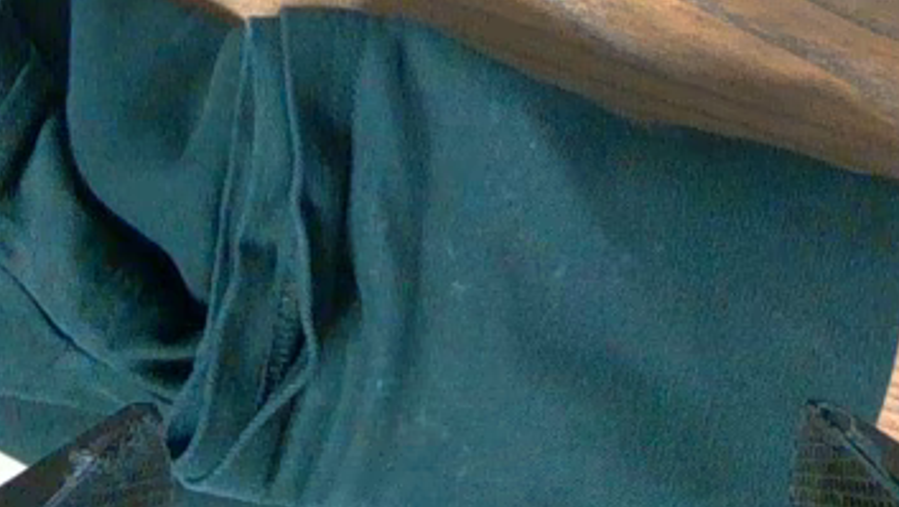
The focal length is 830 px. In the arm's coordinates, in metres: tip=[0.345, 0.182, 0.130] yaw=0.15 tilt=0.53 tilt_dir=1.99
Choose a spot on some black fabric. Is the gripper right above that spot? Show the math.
Black fabric: pixel (480, 309)
Spot straight below the gripper: (547, 346)
Gap right in the image ≈ -0.017 m
Gap up in the image ≈ 0.009 m
Image right, in the arm's axes = (cos(yaw), sin(yaw)) = (cos(0.15), sin(0.15)) = (0.989, 0.149)
Image up, in the arm's axes = (-sin(yaw), cos(yaw)) = (-0.149, 0.989)
Move = gap right * image right + gap up * image up = -0.017 * (0.989, 0.149) + 0.009 * (-0.149, 0.989) = (-0.018, 0.006) m
New position = tip + move = (0.345, 0.182) + (-0.018, 0.006) = (0.327, 0.188) m
Distance to move = sqrt((-0.018)^2 + 0.006^2) = 0.019 m
Lined up (within 0.02 m)? 0.019 < 0.02, so yes
